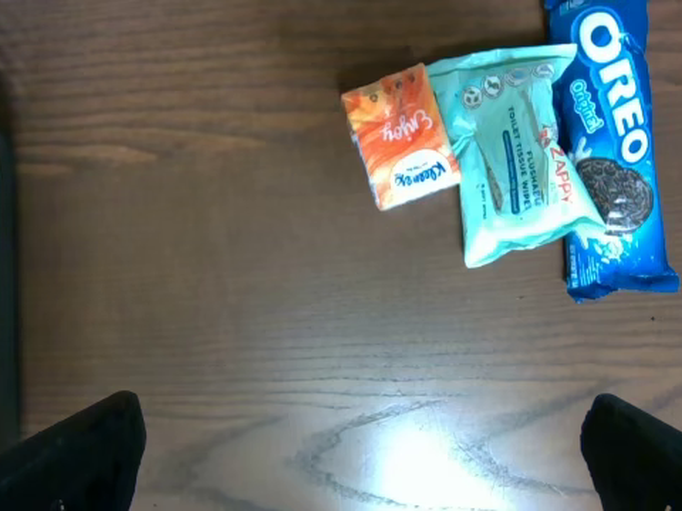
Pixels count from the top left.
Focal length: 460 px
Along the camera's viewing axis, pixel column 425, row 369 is 302 millimeters out.
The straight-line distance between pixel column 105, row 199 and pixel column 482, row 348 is 274 millimeters.
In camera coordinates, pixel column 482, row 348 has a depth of 298 millimeters.
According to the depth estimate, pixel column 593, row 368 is 291 millimeters from the camera.
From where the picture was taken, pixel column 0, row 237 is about 312 millimeters away.
